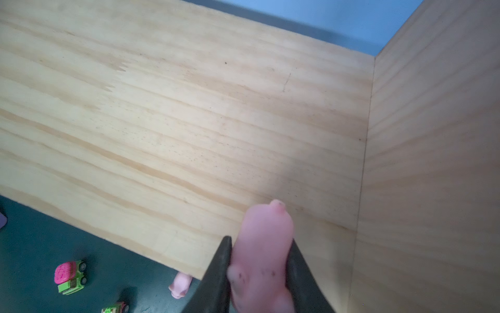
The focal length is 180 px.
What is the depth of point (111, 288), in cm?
33.1
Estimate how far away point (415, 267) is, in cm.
7.4
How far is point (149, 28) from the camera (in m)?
0.161
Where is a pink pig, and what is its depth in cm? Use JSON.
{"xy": [256, 270], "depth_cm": 7.3}
